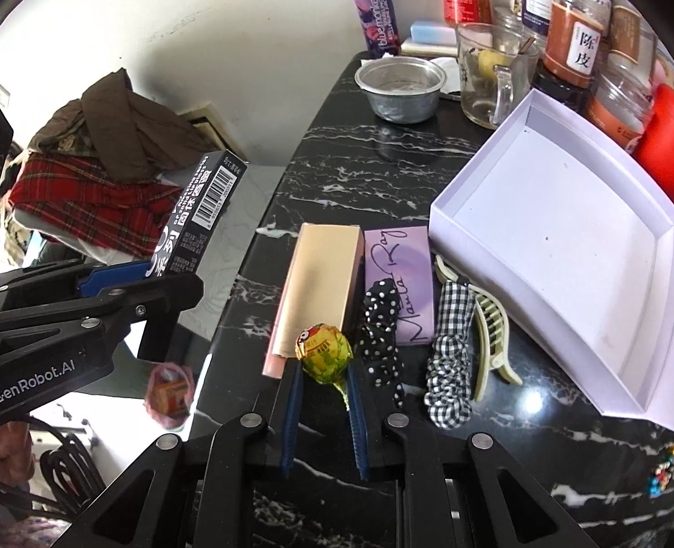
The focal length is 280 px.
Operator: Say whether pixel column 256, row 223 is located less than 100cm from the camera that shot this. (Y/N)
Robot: Y
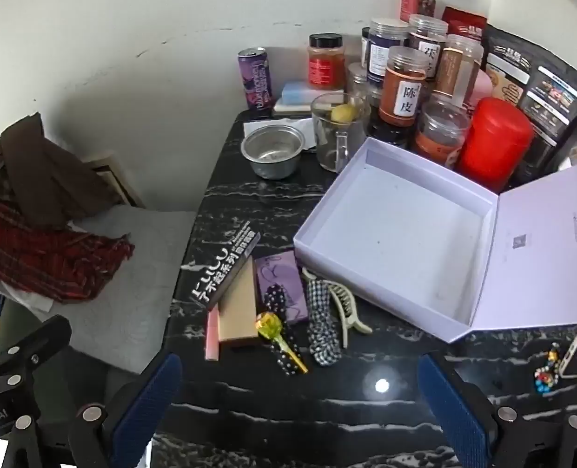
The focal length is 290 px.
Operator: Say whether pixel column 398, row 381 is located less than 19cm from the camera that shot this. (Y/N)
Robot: N
